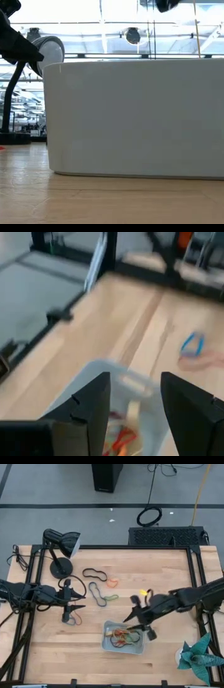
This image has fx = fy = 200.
distance, fingertips to the bin @ 149,413 ... 8.6 inches.
